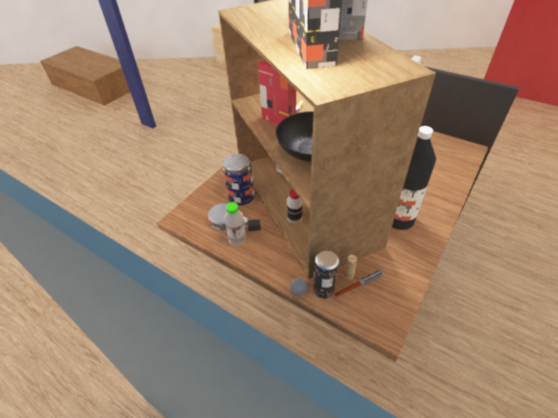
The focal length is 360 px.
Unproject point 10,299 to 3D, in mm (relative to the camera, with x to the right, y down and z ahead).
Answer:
(-1353, 454, 1835)

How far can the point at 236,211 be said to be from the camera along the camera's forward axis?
0.956m

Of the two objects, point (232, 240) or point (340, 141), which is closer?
point (340, 141)

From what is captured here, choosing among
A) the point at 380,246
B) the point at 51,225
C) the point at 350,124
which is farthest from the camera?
the point at 380,246

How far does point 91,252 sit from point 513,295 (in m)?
1.968

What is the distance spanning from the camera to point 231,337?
10.60 inches

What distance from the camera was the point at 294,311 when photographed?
173.8cm

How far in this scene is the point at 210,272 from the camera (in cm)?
191.0

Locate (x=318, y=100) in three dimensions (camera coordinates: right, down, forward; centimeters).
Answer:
(6.5, -17.8, 59.9)

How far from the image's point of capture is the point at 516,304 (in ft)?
5.664

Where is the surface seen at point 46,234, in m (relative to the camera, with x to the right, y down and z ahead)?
(-0.256, 0.028, 0.402)

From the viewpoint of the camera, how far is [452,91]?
1263mm

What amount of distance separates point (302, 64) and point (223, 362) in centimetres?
56.8

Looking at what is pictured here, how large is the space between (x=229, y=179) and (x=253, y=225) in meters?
0.151

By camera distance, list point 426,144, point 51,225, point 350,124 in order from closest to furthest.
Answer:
point 51,225 < point 350,124 < point 426,144

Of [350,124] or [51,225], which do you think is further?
[350,124]

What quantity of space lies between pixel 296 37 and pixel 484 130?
2.905 ft

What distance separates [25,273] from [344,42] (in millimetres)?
2019

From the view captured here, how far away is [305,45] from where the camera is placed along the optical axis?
65.2 cm

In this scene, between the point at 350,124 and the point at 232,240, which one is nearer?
the point at 350,124

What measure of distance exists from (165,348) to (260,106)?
790 mm

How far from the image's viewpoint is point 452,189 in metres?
1.167

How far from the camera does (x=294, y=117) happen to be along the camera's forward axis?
933 millimetres
